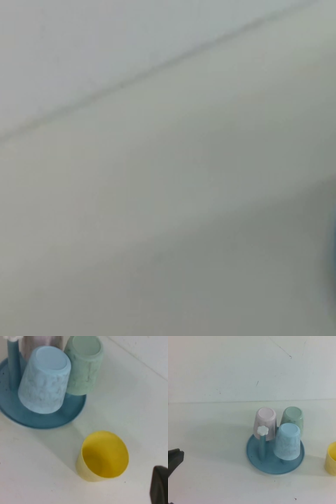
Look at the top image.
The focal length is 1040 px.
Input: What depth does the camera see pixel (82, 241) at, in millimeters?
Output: Maybe 568 mm.
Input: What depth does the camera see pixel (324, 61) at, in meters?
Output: 0.647 m from the camera.
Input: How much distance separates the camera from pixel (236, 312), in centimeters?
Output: About 51.5 cm from the camera.
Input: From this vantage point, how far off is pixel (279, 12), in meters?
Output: It's roughly 0.685 m from the lens.
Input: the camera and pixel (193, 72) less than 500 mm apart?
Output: nope
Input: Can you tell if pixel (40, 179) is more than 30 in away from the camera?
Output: nope
